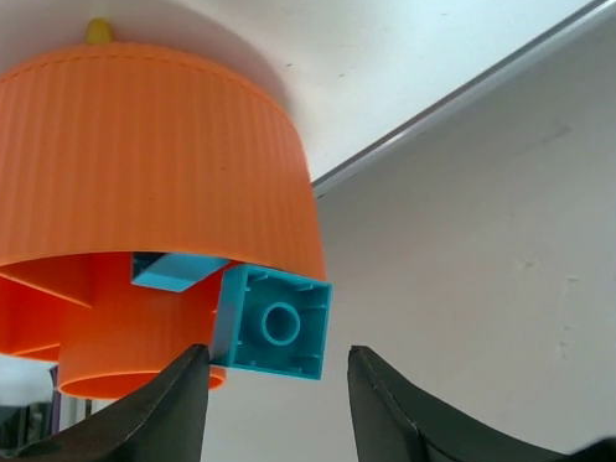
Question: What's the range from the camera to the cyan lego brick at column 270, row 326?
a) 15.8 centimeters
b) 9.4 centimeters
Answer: a

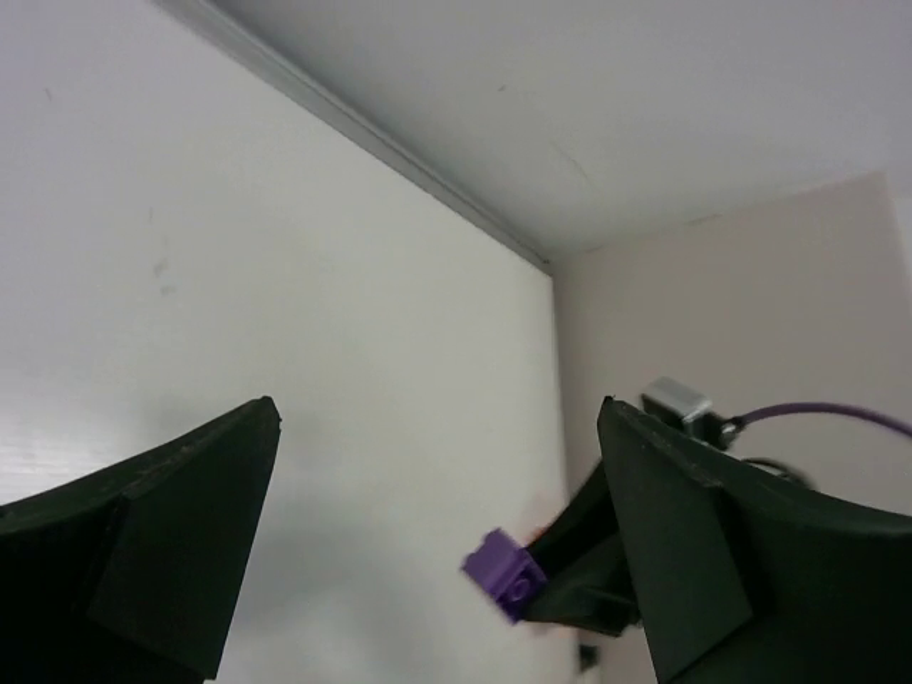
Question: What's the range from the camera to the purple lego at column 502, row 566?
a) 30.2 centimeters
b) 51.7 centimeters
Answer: a

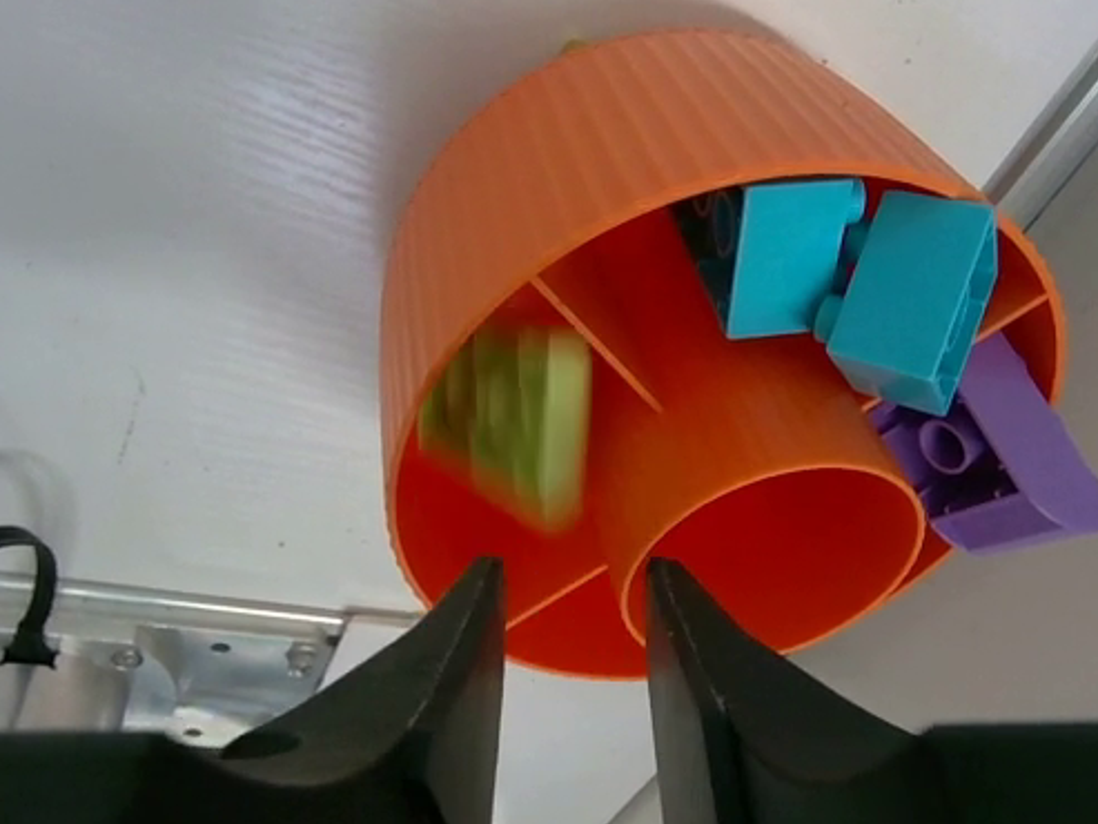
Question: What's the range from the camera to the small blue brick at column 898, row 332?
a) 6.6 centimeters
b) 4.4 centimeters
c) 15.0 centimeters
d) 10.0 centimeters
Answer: c

